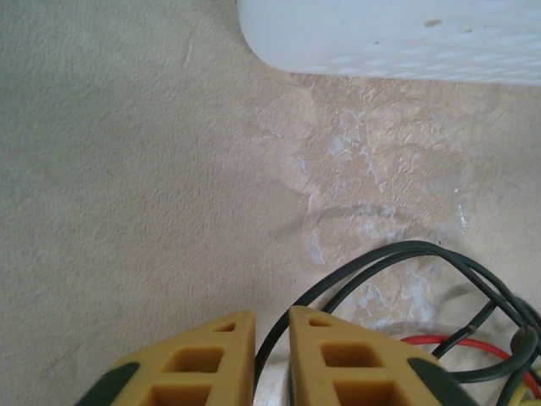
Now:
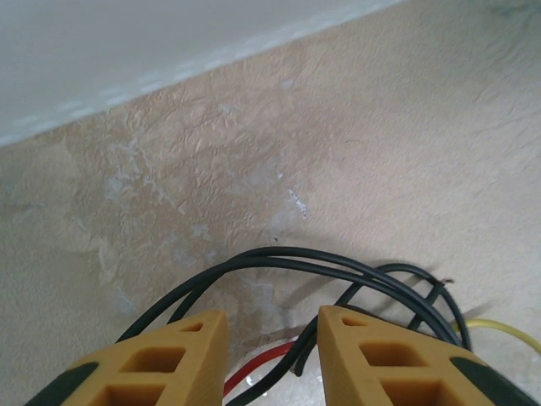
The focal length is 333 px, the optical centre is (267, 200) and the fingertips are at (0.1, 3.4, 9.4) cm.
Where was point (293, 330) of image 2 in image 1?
[430, 325]
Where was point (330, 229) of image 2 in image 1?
[478, 250]
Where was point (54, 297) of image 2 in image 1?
[264, 223]
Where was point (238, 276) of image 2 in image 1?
[405, 262]
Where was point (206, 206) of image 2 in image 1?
[399, 192]
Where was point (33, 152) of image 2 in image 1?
[285, 87]
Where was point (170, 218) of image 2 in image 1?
[371, 191]
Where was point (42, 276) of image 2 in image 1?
[260, 199]
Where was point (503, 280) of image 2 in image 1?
out of view
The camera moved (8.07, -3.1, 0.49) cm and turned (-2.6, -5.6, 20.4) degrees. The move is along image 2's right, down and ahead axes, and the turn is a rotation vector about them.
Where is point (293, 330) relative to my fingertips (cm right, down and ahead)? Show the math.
In image 1: (430, 325)
Lens distortion: small
Corrected for the turn = (430, 325) rotated by (2.6, 5.6, -20.4) degrees = (503, 242)
Shift in x = 503 - 293 = 210 px
Pixels from centre = 503 - 267 = 236 px
Depth = (focal length × move right - pixels from centre × move ahead) / shift = (333 × 8.07 - 236 × 0.49) / 210 = (2687.31 - 115.64) / 210 = 2571.67 / 210 = 12.2 cm
Right of the camera = (x - centre x) × depth / focal length = (293 - 267) × 12.2 / 333 = 1.0 cm
Down from the camera = (y - centre y) × depth / focal length = (330 - 200) × 12.2 / 333 = 4.8 cm
From the fingertips = (right, down, depth) - fingertips = (1.0, 4.8, 12.2) - (0.1, 3.4, 9.4) = (0.9, 1.4, 2.8) cm
Would the fingertips close on that exact spot? no
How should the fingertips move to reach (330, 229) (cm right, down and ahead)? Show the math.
In image 1: (478, 250)
Lens distortion: small
Corrected for the turn = (478, 250) rotated by (2.6, 5.6, -20.4) degrees = (528, 150)
Shift in x = 528 - 330 = 198 px
Pixels from centre = 528 - 267 = 261 px
Depth = (focal length × move right - pixels from centre × move ahead) / shift = (333 × 8.07 - 261 × 0.49) / 198 = (2687.31 - 127.89) / 198 = 2559.42 / 198 = 12.9 cm
Right of the camera = (x - centre x) × depth / focal length = (330 - 267) × 12.9 / 333 = 2.4 cm
Down from the camera = (y - centre y) × depth / focal length = (229 - 200) × 12.9 / 333 = 1.1 cm
From the fingertips = (right, down, depth) - fingertips = (2.4, 1.1, 12.9) - (0.1, 3.4, 9.4) = (2.3, -2.3, 3.5) cm
Would the fingertips close on that exact spot? no
